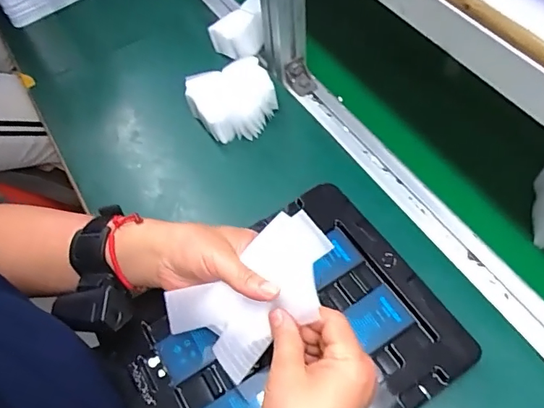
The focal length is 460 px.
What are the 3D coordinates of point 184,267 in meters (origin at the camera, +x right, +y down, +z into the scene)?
(-0.068, 0.049, 0.360)

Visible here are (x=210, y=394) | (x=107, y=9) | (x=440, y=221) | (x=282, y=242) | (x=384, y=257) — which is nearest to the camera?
(x=282, y=242)

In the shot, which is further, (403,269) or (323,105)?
(323,105)

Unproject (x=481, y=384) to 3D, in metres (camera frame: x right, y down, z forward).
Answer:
(0.190, 0.164, 0.419)

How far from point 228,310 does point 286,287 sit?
0.175 feet

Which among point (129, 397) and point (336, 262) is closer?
point (129, 397)

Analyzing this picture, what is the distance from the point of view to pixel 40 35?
2.421 ft

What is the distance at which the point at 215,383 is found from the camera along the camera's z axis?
0.401 meters

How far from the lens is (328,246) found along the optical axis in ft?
1.185

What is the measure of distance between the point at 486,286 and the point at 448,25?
0.258 metres

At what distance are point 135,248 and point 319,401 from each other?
0.617 ft

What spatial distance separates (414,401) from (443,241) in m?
0.177

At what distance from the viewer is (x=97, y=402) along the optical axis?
322 mm

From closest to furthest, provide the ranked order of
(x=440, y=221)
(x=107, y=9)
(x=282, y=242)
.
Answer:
(x=282, y=242)
(x=440, y=221)
(x=107, y=9)

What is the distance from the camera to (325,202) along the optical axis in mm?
479

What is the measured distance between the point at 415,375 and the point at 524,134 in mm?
336

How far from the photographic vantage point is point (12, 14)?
70.8cm

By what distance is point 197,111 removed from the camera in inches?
22.46

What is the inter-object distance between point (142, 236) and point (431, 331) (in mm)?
261

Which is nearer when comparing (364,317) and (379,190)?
(364,317)

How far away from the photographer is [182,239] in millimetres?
366

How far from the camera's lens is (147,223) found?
386mm

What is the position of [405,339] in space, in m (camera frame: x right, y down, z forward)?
(0.117, 0.119, 0.405)
